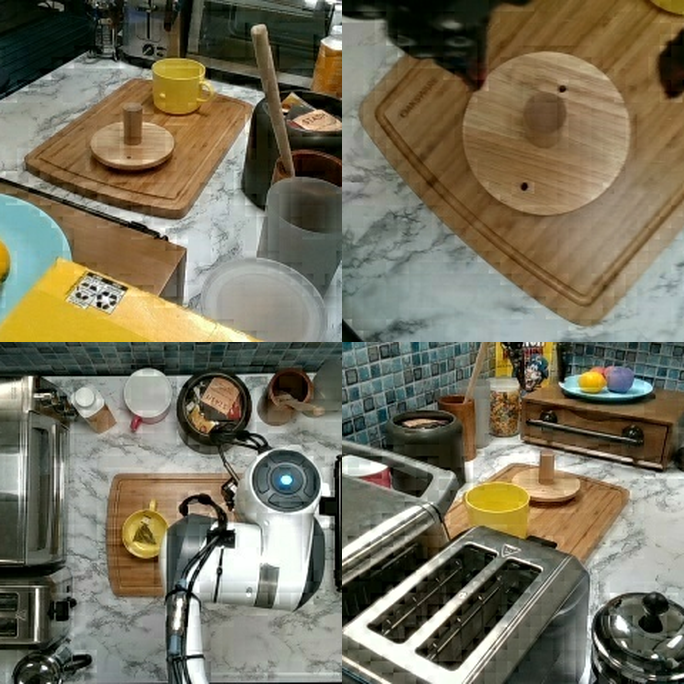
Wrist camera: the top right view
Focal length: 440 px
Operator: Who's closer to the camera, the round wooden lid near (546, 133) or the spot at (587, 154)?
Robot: round wooden lid near (546, 133)
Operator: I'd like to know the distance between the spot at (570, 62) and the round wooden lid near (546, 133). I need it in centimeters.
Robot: 10.2
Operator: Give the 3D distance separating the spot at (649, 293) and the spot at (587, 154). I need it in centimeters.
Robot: 13.7
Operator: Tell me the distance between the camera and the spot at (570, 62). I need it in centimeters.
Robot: 38.2
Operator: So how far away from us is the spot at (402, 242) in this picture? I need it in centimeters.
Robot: 41.8
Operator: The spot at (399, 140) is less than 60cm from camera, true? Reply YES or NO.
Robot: YES.
